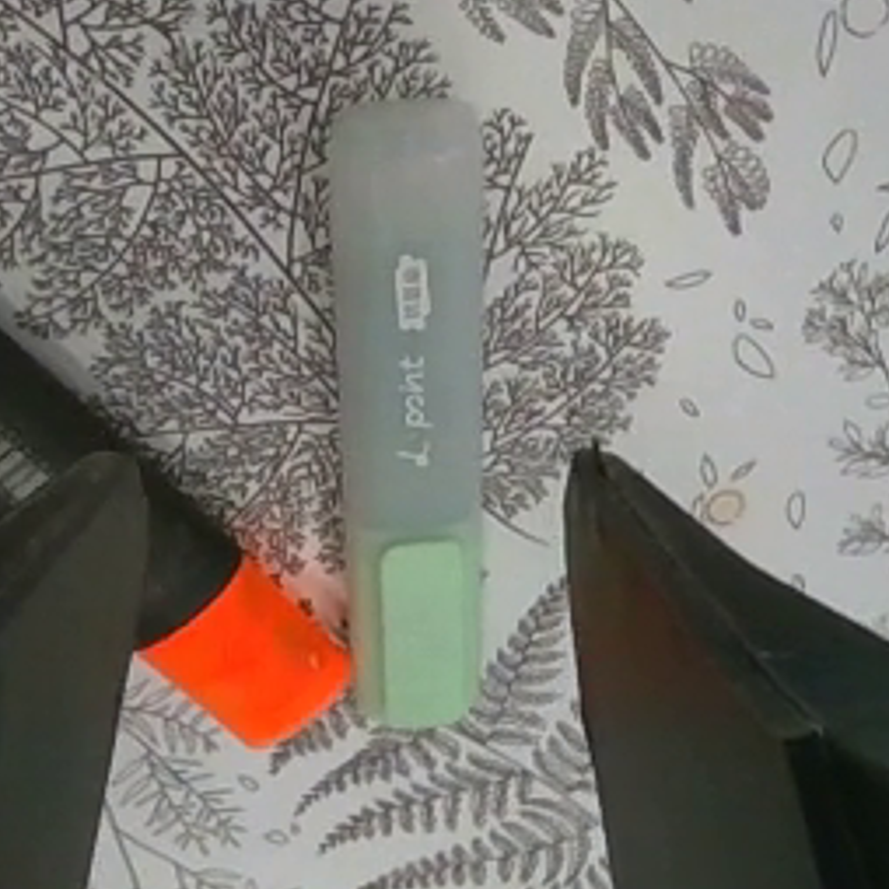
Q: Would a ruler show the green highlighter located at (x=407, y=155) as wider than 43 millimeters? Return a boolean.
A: false
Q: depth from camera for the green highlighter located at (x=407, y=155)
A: 20.7 centimeters
